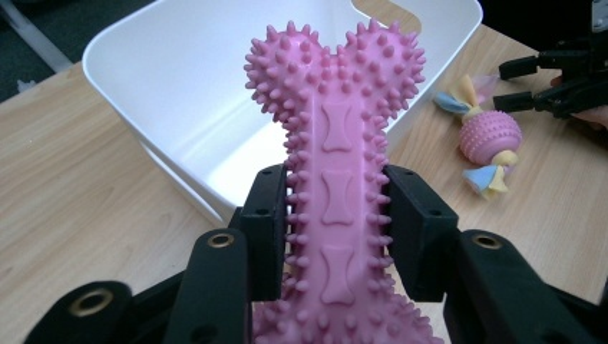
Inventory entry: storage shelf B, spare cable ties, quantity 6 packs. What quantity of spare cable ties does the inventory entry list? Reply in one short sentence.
The entry lists 6 packs of spare cable ties.
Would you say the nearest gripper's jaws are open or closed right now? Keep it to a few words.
closed around an object
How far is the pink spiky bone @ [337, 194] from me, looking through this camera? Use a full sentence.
The estimated depth of the pink spiky bone @ [337, 194] from the camera is 0.078 m.
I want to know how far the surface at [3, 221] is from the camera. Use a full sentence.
The surface at [3, 221] is at a depth of 0.280 m.
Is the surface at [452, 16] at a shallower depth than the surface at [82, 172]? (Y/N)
Y
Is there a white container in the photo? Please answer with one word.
Yes
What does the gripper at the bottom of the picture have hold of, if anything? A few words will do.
a pink spiky bone toy
